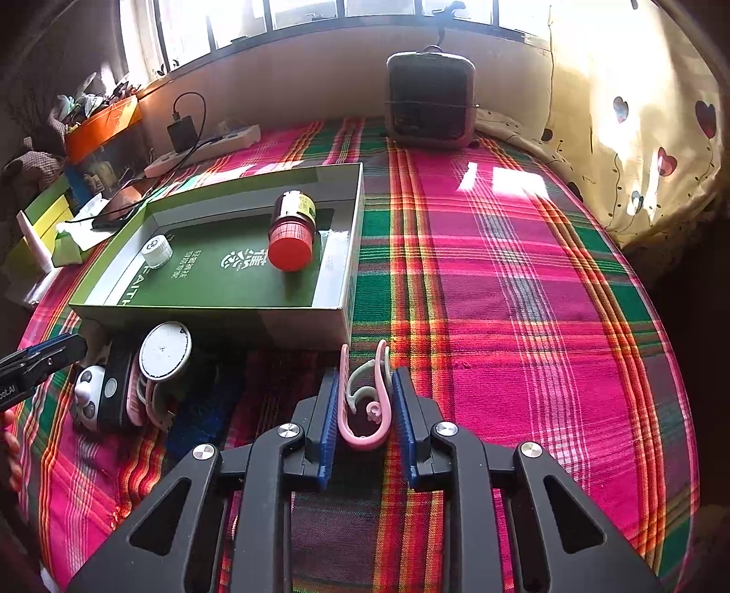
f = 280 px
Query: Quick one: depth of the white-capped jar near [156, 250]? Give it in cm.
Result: 19.3 centimeters
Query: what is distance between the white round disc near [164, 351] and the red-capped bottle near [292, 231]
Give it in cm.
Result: 10.0 centimeters
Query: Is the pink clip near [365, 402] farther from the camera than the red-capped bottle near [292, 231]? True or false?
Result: False
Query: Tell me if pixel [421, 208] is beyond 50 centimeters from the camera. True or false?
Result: False
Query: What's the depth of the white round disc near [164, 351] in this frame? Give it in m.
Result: 0.112 meters
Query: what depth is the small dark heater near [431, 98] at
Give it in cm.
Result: 26.4 centimeters
